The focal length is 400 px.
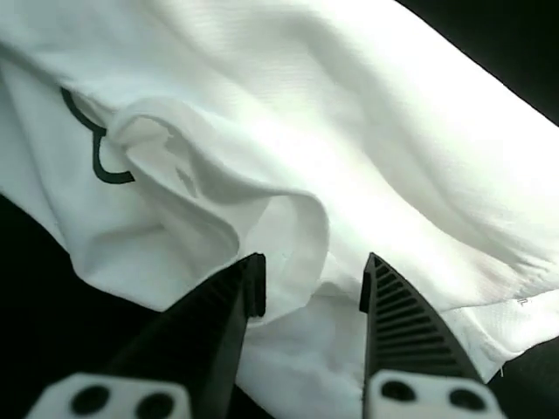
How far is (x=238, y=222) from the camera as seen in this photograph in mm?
151

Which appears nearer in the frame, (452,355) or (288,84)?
(452,355)

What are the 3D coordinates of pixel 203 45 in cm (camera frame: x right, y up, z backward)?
(-2.6, 5.7, -14.3)

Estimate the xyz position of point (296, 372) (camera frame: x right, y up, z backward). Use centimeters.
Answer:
(0.8, -6.6, -15.6)

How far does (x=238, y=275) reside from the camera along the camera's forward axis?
4.86 inches

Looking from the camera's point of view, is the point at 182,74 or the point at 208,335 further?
the point at 182,74

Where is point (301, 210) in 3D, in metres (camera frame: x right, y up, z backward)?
(0.010, -0.003, -0.153)

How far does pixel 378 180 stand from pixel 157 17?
101 mm

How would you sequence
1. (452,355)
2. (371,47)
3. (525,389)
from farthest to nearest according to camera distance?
(525,389)
(371,47)
(452,355)

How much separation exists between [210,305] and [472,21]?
0.438ft

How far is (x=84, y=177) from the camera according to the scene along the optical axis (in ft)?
0.502

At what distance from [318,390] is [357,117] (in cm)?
10.7

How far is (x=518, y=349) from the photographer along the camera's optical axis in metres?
0.164

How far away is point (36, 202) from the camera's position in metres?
0.158

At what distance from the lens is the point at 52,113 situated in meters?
0.153

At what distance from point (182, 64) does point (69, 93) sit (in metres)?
0.045

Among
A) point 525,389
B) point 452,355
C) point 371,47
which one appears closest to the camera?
point 452,355

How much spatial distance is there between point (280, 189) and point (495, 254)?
0.281 ft

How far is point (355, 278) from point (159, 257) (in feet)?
0.257

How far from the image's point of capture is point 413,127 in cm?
14.3

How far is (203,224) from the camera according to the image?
0.501ft

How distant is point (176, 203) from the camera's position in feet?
0.495

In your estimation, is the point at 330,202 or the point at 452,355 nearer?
the point at 452,355
